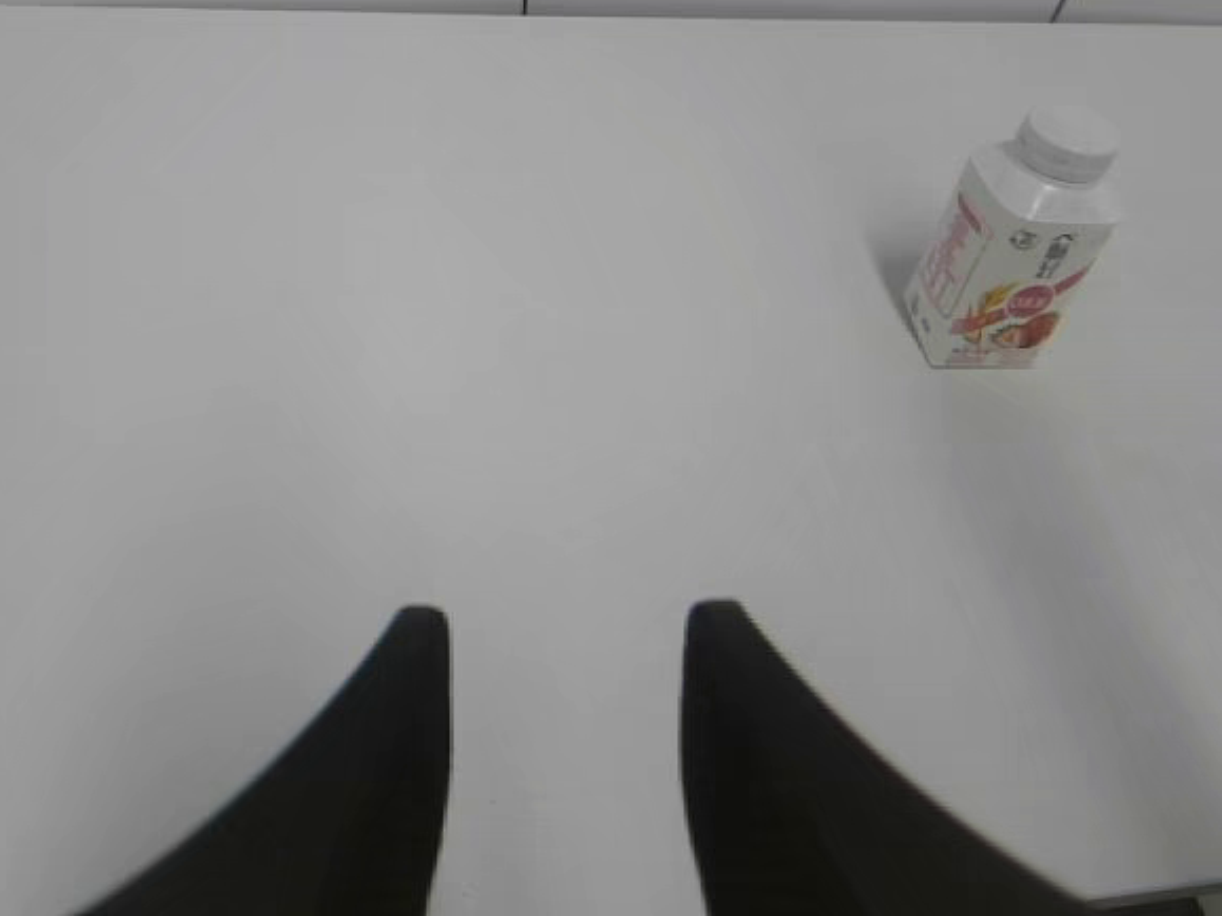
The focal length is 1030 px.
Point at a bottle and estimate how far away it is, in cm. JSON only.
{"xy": [1033, 214], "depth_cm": 37.0}
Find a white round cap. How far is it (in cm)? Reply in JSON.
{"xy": [1068, 144], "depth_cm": 36.5}
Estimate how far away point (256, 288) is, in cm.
43.2
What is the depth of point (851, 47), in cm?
60.3
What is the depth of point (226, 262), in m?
0.44
